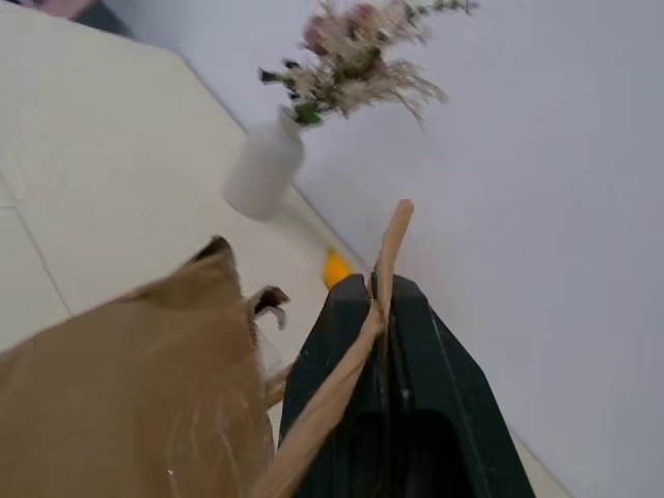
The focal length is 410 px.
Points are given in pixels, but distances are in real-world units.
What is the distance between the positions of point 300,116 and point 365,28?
125 mm

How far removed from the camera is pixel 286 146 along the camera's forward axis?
53.0 cm

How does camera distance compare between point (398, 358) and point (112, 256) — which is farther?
point (112, 256)

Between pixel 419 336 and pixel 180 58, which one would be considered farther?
pixel 180 58

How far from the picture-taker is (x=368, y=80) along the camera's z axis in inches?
17.63

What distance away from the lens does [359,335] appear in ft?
0.227

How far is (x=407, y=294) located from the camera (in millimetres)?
77

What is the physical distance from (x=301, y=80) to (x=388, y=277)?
0.415m

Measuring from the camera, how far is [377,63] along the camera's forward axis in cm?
44.0

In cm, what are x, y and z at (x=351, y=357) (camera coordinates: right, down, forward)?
(0.4, 1.8, 6.6)

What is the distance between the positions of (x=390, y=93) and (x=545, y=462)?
0.537m

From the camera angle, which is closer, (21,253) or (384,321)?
(384,321)

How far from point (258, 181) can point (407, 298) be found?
49.3 centimetres

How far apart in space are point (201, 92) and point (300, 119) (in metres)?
0.423

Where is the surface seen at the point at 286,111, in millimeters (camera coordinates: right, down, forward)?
(-47, -172, 516)

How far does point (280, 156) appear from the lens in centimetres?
53.1

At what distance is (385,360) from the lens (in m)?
0.069

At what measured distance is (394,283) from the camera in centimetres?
8.1

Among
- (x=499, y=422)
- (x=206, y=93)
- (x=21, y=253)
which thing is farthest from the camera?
(x=206, y=93)

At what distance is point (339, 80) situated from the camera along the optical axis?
450 millimetres

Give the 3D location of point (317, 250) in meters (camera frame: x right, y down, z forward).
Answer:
(-0.010, 0.004, 0.623)

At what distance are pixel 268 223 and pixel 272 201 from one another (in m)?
0.040

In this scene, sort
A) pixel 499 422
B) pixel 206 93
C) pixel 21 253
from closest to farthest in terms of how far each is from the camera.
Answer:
1. pixel 499 422
2. pixel 21 253
3. pixel 206 93
